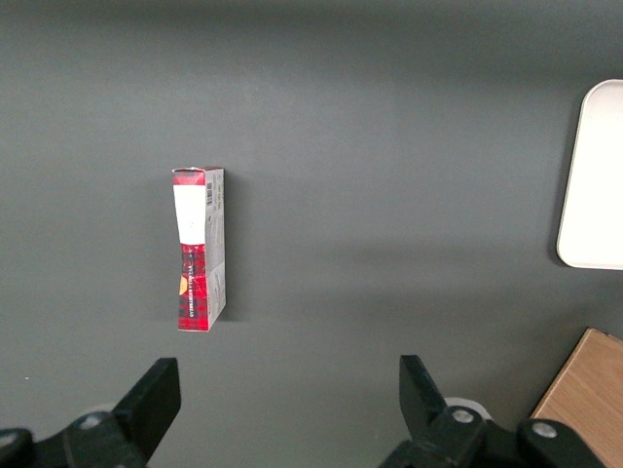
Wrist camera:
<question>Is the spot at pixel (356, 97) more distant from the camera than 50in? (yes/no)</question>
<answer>no</answer>
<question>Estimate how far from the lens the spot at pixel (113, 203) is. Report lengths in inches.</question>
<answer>roughly 21.0in</answer>
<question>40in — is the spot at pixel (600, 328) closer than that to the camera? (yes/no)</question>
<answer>yes</answer>
